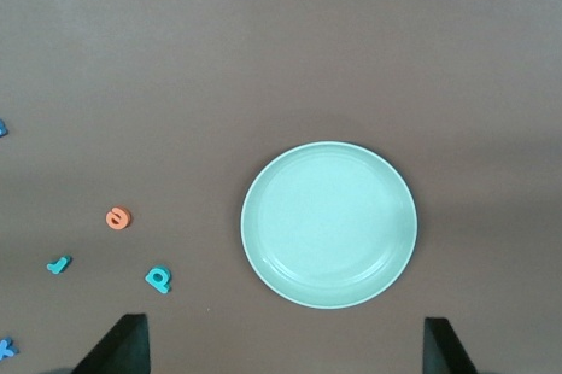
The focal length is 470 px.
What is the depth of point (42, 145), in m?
0.54
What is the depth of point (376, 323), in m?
0.58
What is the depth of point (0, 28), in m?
0.51
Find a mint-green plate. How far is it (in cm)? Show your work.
Pixel: (327, 216)
Edges: (241, 225), (416, 225)
Apparent size = 416 - 241 = 175 px
Actual size ≈ 19.8 cm
Depth = focal length * actual size / apparent size = 470 * 19.8 / 175 = 53.2 cm
